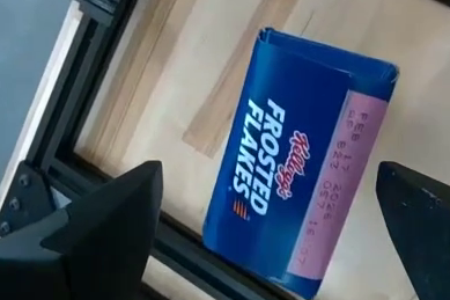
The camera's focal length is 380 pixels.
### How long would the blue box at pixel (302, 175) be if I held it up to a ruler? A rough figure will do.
That's around 0.07 m.

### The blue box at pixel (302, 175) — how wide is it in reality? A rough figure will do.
Maybe 0.04 m.

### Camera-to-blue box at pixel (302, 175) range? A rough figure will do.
About 0.10 m from the camera.

